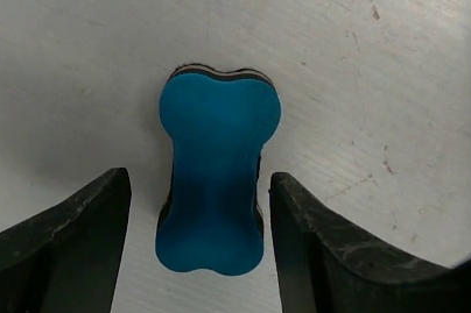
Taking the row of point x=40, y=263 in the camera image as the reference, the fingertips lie above it.
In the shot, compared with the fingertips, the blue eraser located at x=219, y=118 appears higher.
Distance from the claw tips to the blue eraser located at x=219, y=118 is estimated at 2 centimetres.
